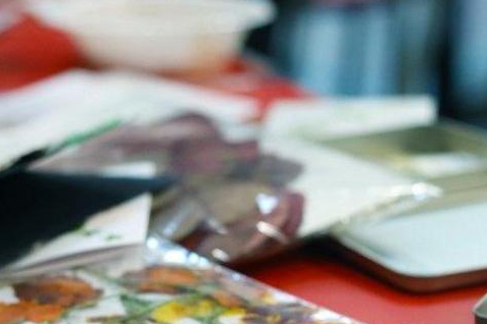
Q1. I'd like the distance from the camera to the clear plastic sleeve located at (242, 186). (in meters) Use a full sentence.
A1. Looking through the camera, the clear plastic sleeve located at (242, 186) is about 0.709 metres away.

